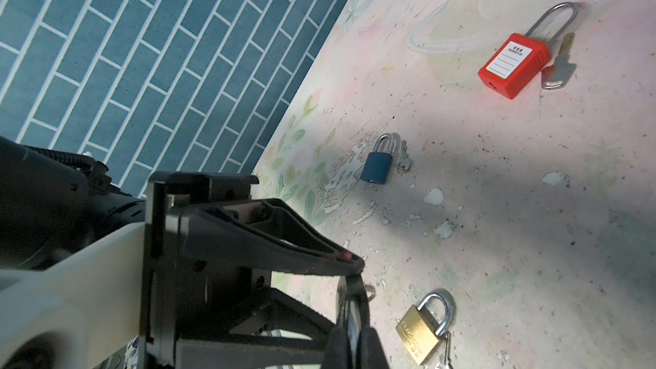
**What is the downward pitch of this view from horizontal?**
34°

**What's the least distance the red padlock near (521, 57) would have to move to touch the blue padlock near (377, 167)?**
111 mm

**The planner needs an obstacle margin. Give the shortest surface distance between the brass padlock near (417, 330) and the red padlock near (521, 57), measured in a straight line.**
170 mm

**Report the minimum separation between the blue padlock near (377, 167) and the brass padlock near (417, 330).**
133 mm

